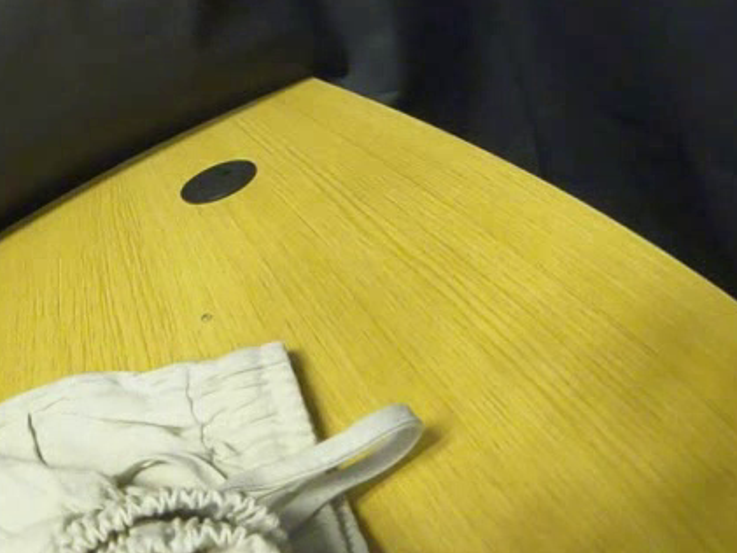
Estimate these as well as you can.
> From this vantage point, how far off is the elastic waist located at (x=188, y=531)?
4.7 in
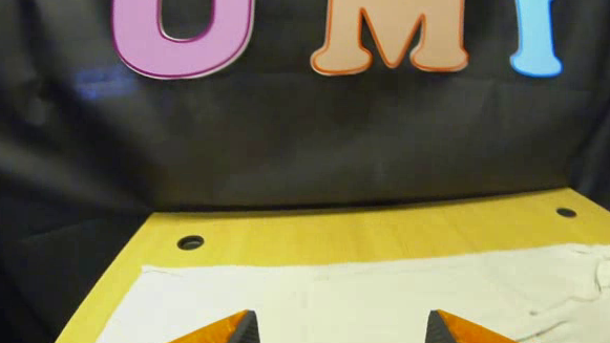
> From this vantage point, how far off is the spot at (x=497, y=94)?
22.8 in
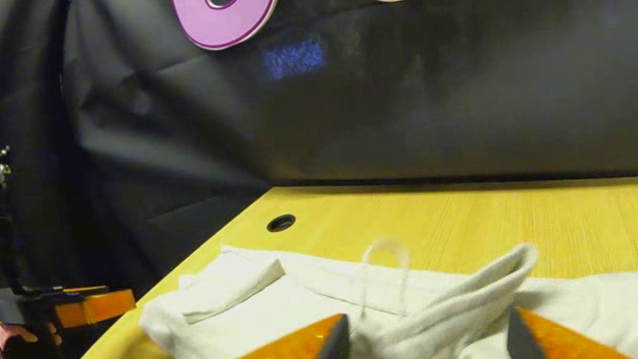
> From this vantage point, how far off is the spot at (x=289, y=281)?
15.0 in
